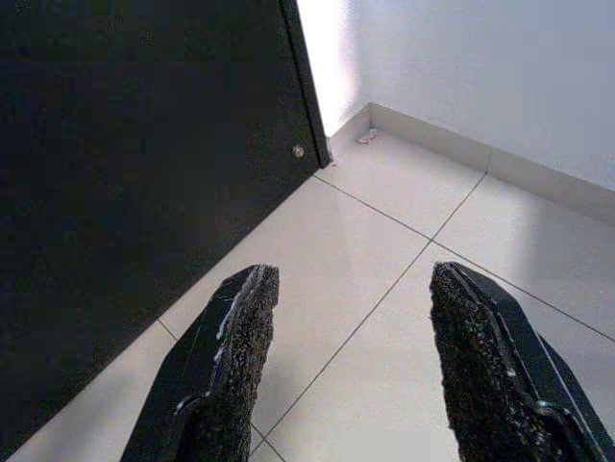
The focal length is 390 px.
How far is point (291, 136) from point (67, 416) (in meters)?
0.84

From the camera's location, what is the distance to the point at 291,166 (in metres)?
1.06

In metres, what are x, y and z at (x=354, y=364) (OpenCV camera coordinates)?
(0.092, 0.298, 0.818)

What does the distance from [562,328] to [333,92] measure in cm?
77.3

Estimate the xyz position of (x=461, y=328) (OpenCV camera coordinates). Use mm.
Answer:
(33, 23, 84)

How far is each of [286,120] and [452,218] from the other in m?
0.48

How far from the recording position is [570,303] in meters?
0.81

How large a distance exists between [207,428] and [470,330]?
0.179 ft

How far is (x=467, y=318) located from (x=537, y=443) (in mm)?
26

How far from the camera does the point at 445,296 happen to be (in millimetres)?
96

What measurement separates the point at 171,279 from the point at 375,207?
1.808 ft

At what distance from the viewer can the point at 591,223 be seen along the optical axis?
2.951 ft

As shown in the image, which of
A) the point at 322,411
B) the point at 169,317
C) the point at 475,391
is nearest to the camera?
the point at 475,391

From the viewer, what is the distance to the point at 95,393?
2.898ft

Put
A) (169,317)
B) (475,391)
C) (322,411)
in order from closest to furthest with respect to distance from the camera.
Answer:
(475,391), (322,411), (169,317)

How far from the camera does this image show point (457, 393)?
86 millimetres

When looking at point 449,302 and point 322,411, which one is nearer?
point 449,302

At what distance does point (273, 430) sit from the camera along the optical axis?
0.78 metres

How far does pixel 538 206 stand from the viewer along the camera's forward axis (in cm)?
95.1

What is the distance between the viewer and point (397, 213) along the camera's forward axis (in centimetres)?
102.1

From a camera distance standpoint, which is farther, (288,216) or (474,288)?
(288,216)

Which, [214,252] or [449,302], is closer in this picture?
[449,302]

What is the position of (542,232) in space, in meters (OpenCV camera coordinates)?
(0.547, 0.023, 0.910)
